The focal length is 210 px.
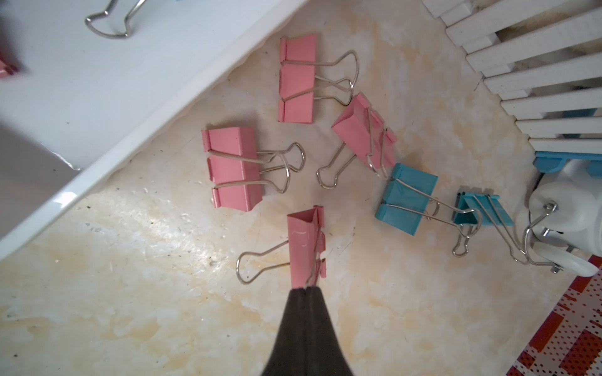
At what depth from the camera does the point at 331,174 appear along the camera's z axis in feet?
0.586

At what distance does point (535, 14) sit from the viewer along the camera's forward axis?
0.137 metres

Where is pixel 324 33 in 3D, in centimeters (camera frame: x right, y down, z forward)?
(1.6, -10.6, 15.7)

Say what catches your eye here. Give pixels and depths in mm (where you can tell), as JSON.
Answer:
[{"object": "pink clip", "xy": [303, 248]}, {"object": "desk", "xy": [130, 309], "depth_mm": 154}]

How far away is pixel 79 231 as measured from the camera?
0.449 feet

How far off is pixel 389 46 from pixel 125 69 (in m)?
0.188

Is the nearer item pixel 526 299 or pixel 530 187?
pixel 530 187

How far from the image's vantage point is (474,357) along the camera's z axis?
28.1 cm

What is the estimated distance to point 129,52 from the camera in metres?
0.125

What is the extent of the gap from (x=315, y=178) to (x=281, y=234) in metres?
0.052

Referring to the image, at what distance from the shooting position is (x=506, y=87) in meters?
0.191

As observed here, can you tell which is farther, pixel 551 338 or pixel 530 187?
pixel 551 338

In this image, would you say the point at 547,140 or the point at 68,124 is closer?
the point at 68,124

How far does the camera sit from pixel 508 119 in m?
0.221

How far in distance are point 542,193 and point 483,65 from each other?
15.4 centimetres

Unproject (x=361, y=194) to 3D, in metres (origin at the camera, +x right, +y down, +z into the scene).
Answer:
(0.054, 0.007, 0.191)

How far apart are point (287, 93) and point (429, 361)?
32.7 cm

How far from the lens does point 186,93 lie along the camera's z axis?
3.31 inches
